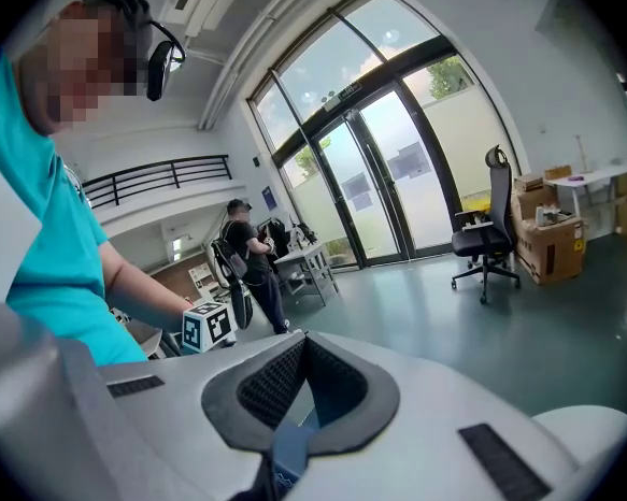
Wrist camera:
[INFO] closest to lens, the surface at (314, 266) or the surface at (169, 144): The surface at (314, 266)
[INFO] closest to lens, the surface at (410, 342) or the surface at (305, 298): The surface at (410, 342)
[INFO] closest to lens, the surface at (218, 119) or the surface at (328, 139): The surface at (328, 139)
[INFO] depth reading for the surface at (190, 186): 2.74 meters
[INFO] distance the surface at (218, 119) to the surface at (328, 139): 3.43 meters
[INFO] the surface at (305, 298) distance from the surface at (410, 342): 1.88 meters
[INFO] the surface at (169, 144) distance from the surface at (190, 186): 1.54 meters
